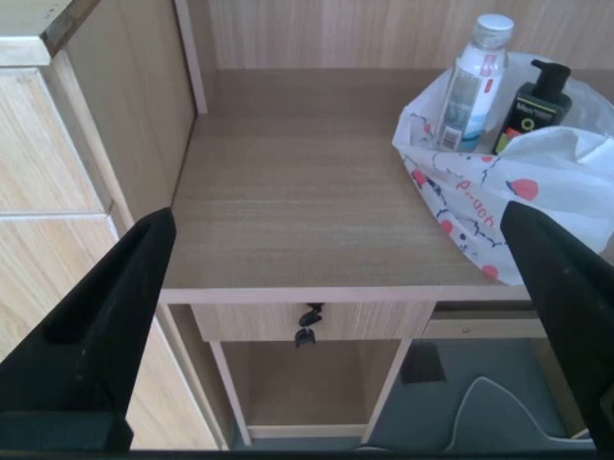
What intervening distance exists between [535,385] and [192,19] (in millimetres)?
1108

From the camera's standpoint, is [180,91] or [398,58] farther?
[398,58]

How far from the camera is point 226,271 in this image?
0.443 m

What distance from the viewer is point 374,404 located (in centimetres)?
78.9

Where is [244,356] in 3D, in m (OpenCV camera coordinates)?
(-0.124, 0.251, 0.821)

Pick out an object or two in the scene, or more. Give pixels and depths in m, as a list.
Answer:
- key [304, 335]: 0.479 m
- bag [554, 178]: 0.404 m

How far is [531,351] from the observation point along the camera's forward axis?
111.9 centimetres

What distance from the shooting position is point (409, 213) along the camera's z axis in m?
0.505

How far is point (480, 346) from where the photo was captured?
113.3cm

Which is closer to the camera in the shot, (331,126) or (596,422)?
(596,422)

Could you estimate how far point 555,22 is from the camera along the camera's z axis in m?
0.669

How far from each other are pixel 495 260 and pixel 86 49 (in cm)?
40.5

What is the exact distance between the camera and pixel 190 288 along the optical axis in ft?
1.402

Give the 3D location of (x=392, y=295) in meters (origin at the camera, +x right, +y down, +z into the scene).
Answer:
(0.089, 0.069, 0.442)

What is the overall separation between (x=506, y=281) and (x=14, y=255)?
0.478 meters

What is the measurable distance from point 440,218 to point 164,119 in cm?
33.2

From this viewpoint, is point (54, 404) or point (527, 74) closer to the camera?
point (54, 404)

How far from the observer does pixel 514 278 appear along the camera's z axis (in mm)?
430
